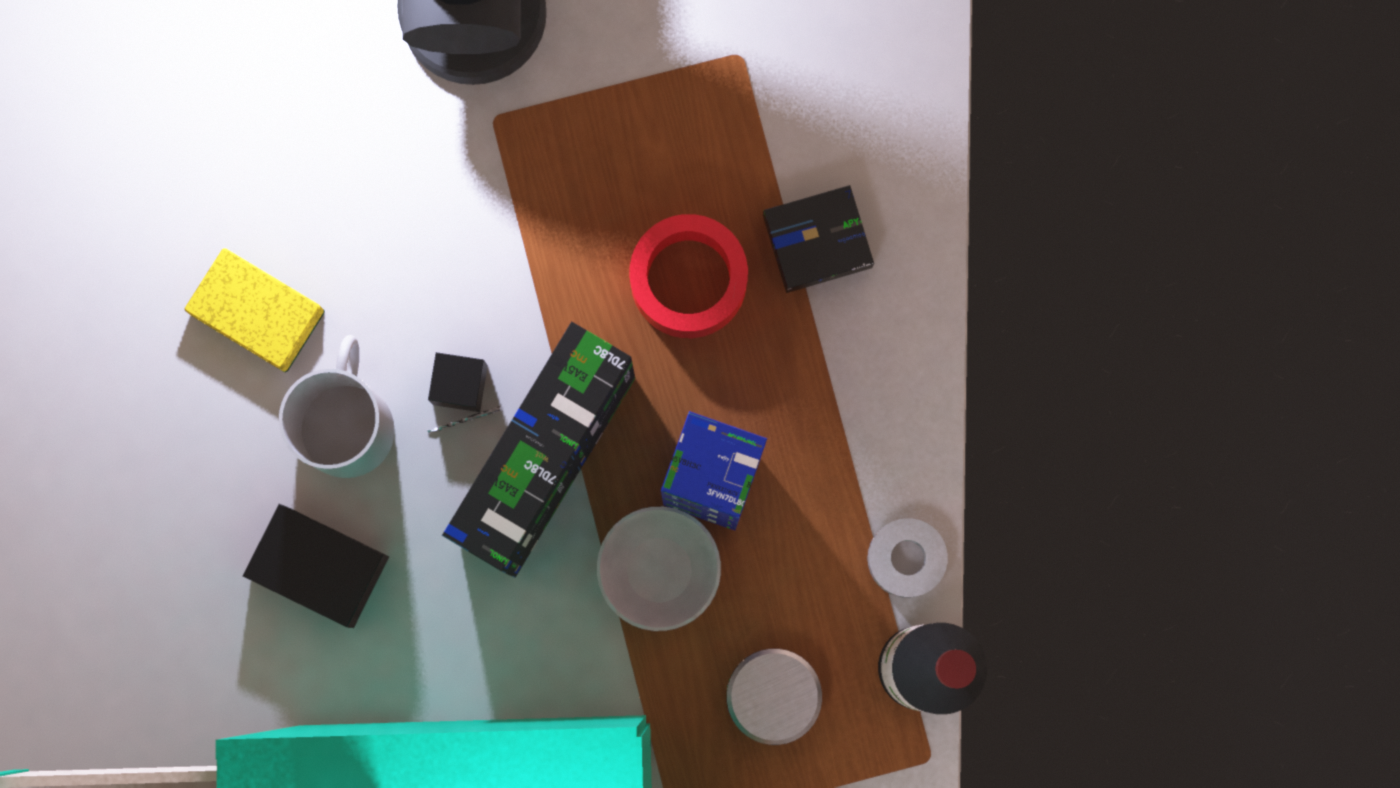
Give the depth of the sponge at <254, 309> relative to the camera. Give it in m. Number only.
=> 2.15
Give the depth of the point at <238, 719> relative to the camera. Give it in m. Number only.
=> 2.14
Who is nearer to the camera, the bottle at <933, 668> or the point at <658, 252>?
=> bottle at <933, 668>
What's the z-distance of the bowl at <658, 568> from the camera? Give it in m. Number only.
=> 2.15
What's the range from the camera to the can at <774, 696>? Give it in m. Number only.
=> 2.11
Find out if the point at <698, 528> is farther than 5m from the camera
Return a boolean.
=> False
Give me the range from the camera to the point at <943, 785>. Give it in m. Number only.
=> 2.13
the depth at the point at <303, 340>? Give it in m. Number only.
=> 2.16
